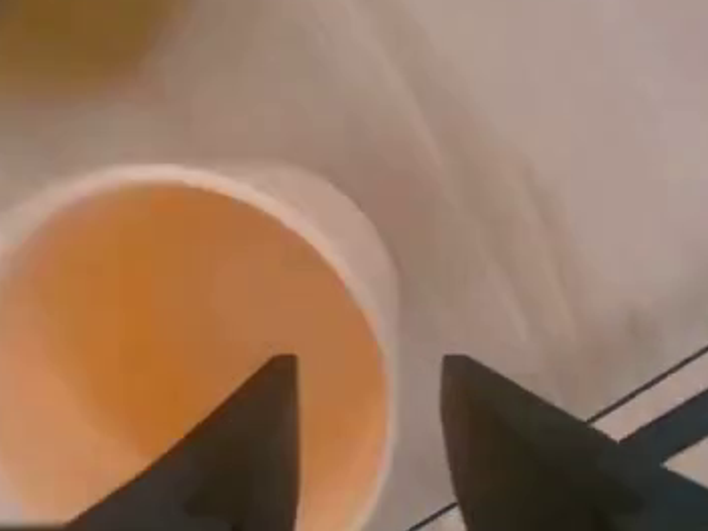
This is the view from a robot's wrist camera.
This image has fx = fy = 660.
distance camera pixel (404, 136)
Measure in centimetres. 33.4
How far away does pixel (598, 495) sit from the point where this was shot? Measure in centimetres. 6.4
does pixel (190, 17) sit further than 15 cm away from the lens
Answer yes or no. Yes
Tell me the distance from the viewpoint to pixel (382, 247). Measure in centimetres. 34.3
